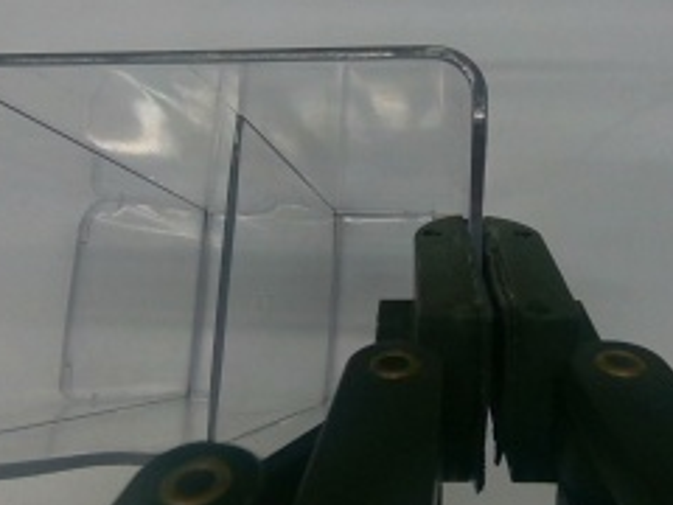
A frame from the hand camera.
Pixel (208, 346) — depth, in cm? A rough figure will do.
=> The depth is 19 centimetres.
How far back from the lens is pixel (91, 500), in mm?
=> Depth: 191 millimetres.
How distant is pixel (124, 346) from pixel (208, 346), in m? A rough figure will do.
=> Best guess: 0.03 metres.
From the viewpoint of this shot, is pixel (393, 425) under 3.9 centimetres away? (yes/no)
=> no
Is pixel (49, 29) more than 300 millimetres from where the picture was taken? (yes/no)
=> no
